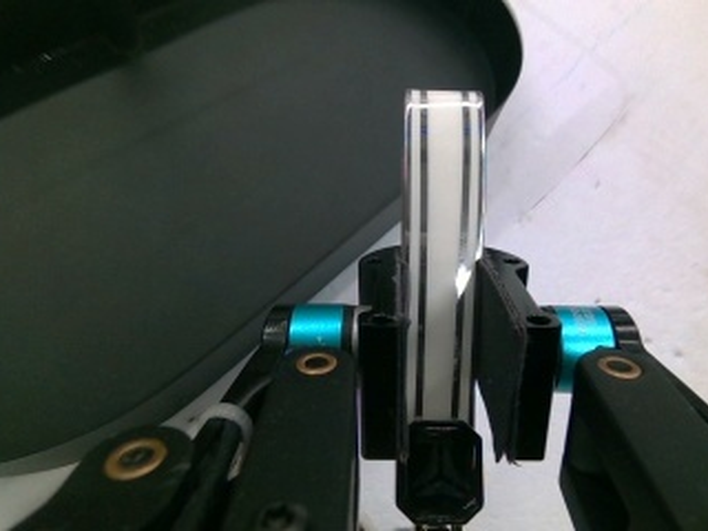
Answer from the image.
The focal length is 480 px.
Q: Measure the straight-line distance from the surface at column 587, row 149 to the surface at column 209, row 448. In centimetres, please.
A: 23.3 centimetres
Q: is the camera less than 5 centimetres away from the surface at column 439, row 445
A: no
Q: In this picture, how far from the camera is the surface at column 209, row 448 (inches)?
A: 2.4 inches
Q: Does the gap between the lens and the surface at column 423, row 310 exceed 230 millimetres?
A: no
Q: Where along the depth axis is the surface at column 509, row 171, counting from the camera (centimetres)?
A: 21.9 centimetres
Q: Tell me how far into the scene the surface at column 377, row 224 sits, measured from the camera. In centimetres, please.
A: 17.5 centimetres
